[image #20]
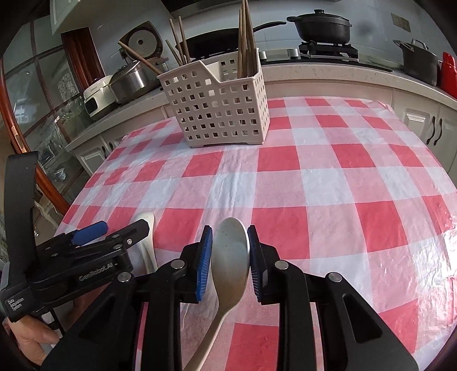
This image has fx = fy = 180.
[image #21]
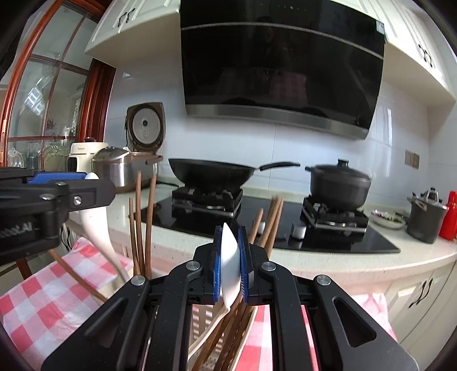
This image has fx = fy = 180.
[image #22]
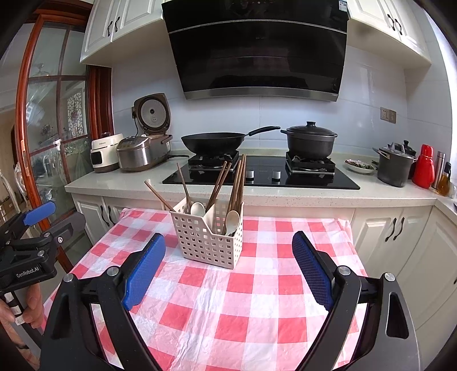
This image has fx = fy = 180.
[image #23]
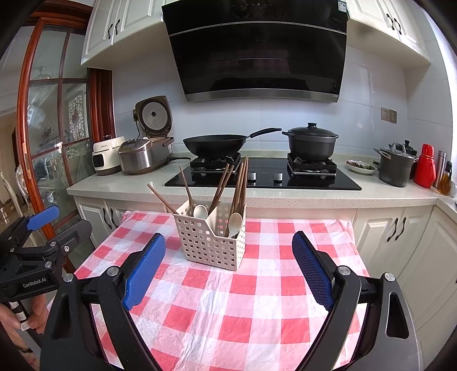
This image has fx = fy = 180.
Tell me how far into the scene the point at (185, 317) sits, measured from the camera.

27.3 cm

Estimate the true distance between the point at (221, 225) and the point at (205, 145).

41.4 cm

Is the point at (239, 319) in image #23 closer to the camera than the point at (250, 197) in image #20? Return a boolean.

False

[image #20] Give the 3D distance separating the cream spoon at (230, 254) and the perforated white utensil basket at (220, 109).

21.2 cm

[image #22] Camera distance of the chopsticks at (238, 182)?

38.2 cm

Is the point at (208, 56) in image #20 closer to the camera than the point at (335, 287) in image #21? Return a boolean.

False

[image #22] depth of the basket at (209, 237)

36.4 cm

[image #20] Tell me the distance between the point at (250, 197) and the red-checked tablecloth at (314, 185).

7.5 cm

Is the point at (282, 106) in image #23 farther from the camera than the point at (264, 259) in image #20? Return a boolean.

True

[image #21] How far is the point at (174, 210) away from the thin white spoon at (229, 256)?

46.4 cm

